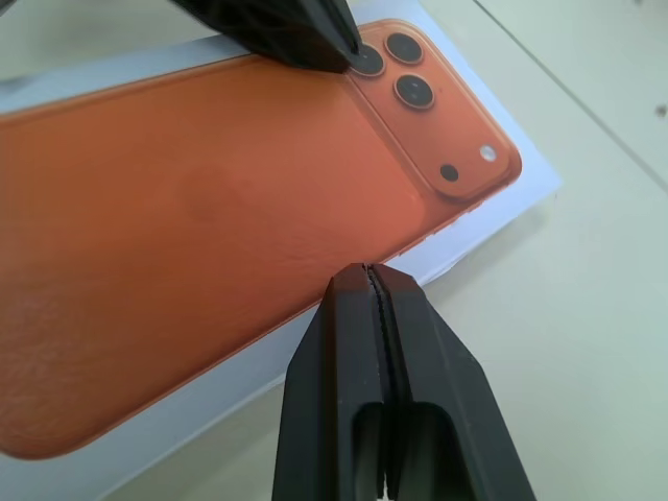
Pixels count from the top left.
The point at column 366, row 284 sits 8.6 cm from the camera.
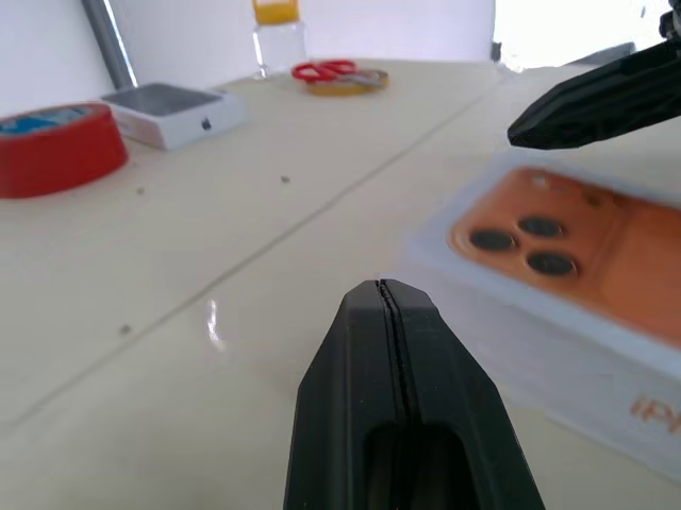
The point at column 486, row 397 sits 6.2 cm from the camera.
